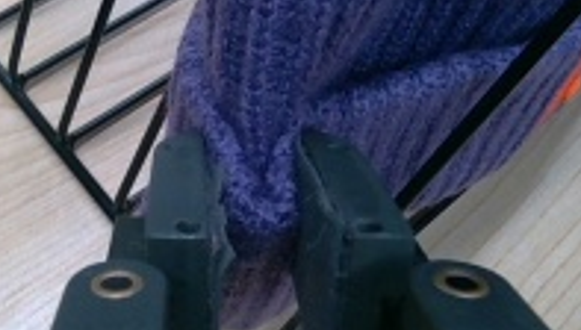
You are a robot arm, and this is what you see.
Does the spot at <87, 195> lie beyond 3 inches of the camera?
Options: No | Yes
Yes
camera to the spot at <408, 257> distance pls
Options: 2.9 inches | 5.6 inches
2.9 inches
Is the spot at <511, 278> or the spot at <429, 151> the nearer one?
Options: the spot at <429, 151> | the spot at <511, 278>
the spot at <429, 151>
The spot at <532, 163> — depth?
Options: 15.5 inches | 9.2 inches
9.2 inches
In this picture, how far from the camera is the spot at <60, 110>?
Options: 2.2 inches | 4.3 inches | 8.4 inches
8.4 inches
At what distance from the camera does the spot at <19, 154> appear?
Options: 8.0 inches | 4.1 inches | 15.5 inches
8.0 inches
